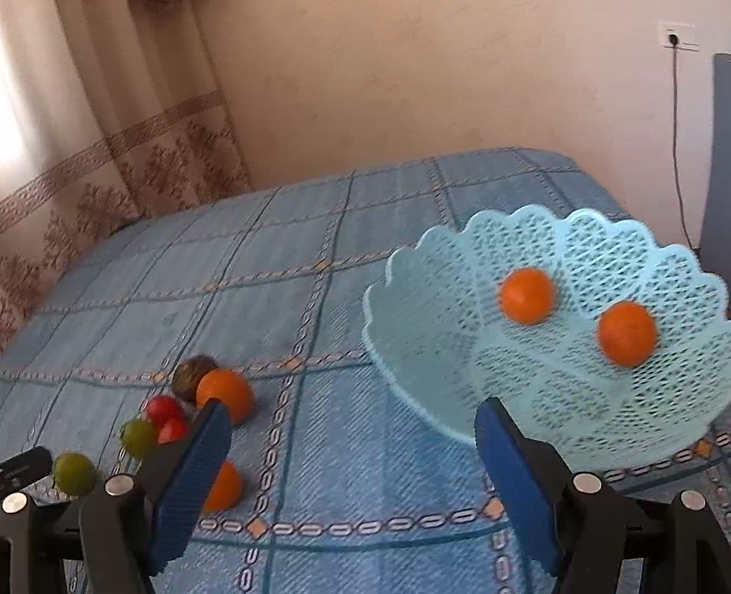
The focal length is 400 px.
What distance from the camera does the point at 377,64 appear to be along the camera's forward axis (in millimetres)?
1024

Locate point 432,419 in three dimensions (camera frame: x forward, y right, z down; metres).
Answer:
(0.144, 0.025, 0.046)

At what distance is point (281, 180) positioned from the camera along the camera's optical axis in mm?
1273

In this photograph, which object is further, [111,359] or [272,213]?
[272,213]

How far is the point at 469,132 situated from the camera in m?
1.11

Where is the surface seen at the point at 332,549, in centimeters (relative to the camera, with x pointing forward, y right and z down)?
(16.9, -1.5, 12.6)

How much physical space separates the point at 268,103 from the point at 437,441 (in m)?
1.19

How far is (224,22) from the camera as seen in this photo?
95.7 centimetres

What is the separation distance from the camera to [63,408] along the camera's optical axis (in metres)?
0.28

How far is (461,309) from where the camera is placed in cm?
26.3

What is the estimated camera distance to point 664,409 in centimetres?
15.5

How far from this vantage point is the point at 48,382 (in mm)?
316

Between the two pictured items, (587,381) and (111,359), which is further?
(111,359)

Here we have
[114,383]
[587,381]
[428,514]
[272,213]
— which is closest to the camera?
[428,514]

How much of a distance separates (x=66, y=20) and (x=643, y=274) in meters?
0.99

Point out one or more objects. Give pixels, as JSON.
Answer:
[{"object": "light blue lace basket", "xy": [419, 324]}]

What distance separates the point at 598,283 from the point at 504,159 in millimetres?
316

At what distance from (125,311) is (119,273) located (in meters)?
0.12
